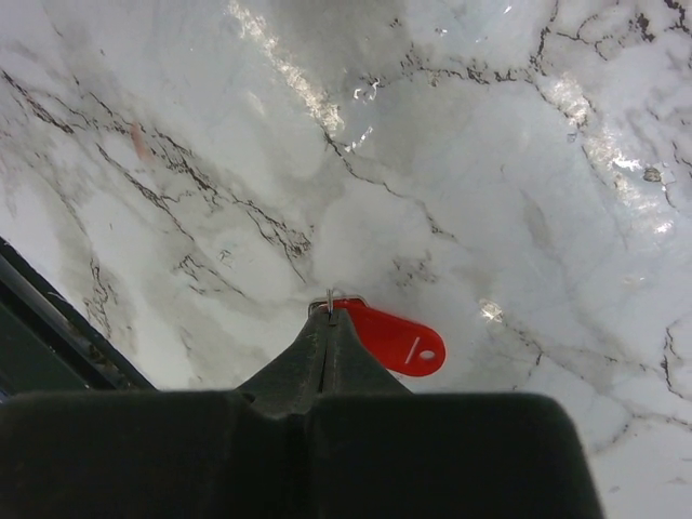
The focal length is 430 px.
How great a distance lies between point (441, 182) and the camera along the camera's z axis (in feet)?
0.425

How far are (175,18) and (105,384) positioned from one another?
0.182 metres

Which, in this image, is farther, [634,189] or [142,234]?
[142,234]

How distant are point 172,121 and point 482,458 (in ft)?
0.476

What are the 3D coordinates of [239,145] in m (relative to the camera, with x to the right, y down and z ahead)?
(-0.036, -0.038, 0.140)

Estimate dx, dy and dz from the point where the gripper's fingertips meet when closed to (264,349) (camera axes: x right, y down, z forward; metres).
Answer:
(-0.029, 0.017, 0.027)

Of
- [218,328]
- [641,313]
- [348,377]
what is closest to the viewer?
[348,377]

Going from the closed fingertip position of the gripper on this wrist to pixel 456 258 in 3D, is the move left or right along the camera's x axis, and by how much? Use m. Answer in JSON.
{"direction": "right", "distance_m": 0.041}

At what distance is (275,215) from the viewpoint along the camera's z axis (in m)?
0.148

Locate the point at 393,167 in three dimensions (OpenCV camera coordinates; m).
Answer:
(0.014, -0.029, 0.131)

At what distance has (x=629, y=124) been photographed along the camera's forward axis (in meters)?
0.111

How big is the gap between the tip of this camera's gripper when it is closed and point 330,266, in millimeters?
18

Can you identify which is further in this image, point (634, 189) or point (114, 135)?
point (114, 135)

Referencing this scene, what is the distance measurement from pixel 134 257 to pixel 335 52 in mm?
114

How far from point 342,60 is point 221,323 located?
4.42 inches

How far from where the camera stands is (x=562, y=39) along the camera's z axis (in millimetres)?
107

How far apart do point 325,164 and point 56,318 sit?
16.8cm

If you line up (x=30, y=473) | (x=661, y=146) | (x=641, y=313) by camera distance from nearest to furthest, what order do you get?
(x=30, y=473), (x=661, y=146), (x=641, y=313)

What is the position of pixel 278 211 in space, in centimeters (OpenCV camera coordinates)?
(-2.4, -1.7, 14.7)

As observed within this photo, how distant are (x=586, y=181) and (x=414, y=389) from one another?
0.097 metres

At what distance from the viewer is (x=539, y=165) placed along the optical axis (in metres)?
0.121

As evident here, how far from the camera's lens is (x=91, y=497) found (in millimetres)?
29

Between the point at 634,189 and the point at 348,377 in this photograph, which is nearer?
the point at 348,377

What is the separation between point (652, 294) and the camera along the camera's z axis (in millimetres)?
129

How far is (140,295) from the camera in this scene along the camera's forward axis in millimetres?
181

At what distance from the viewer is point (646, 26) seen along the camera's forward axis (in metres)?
0.102

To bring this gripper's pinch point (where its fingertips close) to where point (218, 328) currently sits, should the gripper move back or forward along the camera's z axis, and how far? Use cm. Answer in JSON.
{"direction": "forward", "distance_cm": 2.8}
